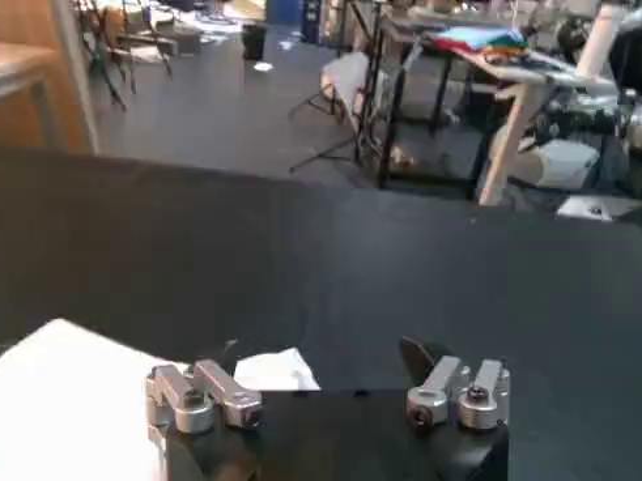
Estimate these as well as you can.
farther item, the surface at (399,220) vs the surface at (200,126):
The surface at (200,126)
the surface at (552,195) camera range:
259 centimeters
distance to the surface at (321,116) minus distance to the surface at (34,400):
323 centimeters
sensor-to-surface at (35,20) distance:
123 centimeters
